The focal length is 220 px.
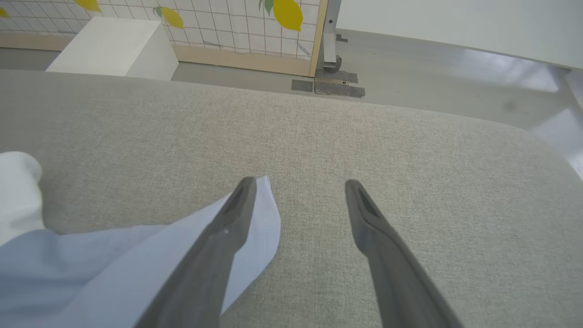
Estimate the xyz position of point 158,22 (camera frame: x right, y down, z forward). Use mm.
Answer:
(-399, -424, 648)

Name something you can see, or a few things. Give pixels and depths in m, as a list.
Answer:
- white box (109,49): 0.581 m
- lemon-print grid screen (227,23): 0.641 m

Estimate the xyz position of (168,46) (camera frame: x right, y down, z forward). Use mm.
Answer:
(-398, -379, 706)

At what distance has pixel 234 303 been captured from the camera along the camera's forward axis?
0.468 ft

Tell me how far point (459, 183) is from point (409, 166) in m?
0.049

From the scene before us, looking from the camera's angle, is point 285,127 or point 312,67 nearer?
point 285,127

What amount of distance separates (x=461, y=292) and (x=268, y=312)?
0.461 ft

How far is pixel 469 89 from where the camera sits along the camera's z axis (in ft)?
2.745

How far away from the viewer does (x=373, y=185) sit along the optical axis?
0.648 feet

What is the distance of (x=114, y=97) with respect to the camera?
0.231 m

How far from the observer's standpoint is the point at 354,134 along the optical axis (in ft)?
0.753

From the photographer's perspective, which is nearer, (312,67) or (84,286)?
(84,286)

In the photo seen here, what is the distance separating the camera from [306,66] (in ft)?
2.445

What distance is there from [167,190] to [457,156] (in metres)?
0.276

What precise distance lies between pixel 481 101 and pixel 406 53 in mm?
331

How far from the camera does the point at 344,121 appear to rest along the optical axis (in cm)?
24.0

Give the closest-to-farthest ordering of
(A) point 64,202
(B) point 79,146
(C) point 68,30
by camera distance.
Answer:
(A) point 64,202 < (B) point 79,146 < (C) point 68,30

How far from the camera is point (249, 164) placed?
0.198 metres
